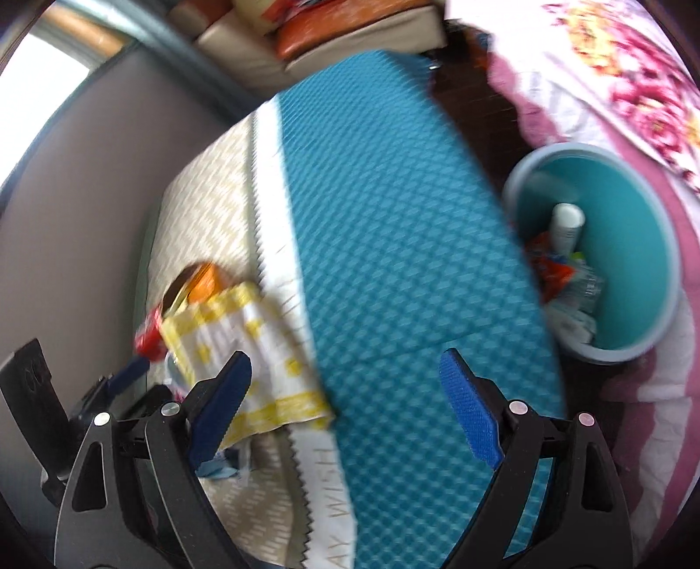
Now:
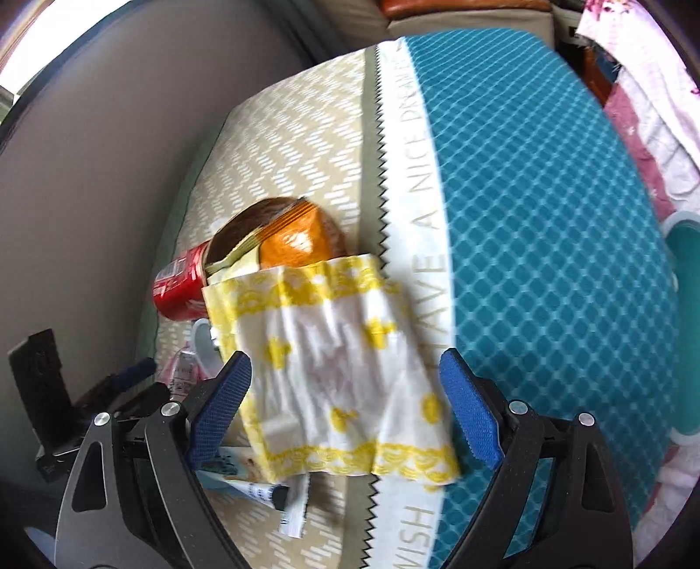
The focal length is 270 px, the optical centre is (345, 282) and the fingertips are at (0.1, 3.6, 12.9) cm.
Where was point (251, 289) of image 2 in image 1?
[183, 319]
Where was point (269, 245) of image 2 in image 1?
[193, 291]
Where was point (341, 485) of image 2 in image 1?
[272, 442]
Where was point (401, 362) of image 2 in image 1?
[268, 343]
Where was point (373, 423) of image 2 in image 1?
[267, 387]
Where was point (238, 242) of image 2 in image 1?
[176, 295]
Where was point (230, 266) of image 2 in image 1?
[175, 310]
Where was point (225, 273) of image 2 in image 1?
[172, 315]
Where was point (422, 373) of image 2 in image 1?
[285, 346]
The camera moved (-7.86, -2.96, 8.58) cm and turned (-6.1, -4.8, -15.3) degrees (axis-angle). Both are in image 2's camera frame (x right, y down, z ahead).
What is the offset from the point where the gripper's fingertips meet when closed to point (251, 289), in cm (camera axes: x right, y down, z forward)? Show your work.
Same point in image 1: (183, 319)
Lens distortion: too large to triangulate
Estimated depth ≈ 13.3 cm
Right of the camera ≈ -4.8 cm
Down from the camera ≈ 0.3 cm
From the fingertips = (right, down, depth) − fingertips = (-4.8, 0.3, 13.3) − (0.1, 3.6, 12.9) = (-4.9, -3.3, 0.4) cm
If I closed now, would that point be between the fingertips? no
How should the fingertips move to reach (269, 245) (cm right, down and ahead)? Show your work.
Same point in image 1: (193, 291)
Lens distortion: too large to triangulate
Estimated depth ≈ 15.8 cm
Right of the camera ≈ -4.6 cm
Down from the camera ≈ -2.3 cm
From the fingertips = (right, down, depth) − fingertips = (-4.6, -2.3, 15.8) − (0.1, 3.6, 12.9) = (-4.7, -5.9, 2.9) cm
If I closed now, would that point be between the fingertips? no
